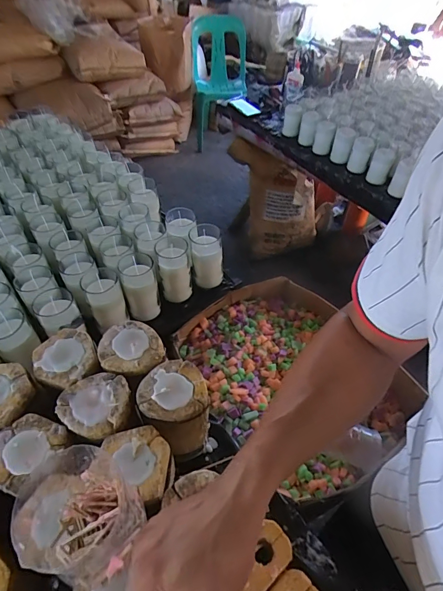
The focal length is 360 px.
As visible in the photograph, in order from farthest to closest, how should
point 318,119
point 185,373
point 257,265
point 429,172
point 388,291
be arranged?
point 257,265 → point 318,119 → point 185,373 → point 388,291 → point 429,172

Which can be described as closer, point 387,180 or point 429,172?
point 429,172

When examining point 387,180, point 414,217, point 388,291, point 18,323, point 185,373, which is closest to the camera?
point 414,217

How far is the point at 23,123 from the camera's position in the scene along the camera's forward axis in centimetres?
103.0

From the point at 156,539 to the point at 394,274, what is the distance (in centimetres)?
29.1

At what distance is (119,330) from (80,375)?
0.084 metres

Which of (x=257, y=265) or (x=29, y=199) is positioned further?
(x=257, y=265)

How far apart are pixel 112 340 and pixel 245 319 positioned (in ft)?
1.243

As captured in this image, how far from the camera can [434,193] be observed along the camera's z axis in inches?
9.76

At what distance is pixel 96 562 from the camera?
33.7 centimetres

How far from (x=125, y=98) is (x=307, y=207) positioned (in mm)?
1387

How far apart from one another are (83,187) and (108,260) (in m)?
0.245

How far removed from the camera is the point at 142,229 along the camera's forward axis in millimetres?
770

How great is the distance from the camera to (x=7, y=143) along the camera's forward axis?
96.4cm

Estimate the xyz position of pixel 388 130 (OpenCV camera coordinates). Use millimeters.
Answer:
(557, -550, 1209)

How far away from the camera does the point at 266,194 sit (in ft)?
5.540

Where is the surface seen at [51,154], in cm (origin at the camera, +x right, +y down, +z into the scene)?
(-44.3, -36.8, 94.1)

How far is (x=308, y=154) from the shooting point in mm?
1356

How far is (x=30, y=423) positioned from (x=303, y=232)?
1.609m

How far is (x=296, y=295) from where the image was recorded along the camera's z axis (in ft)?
2.942

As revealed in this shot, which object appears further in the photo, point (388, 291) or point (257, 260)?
point (257, 260)

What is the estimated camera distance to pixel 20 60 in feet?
6.726

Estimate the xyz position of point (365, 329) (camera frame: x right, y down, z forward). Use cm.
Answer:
(15.7, 3.8, 39.5)
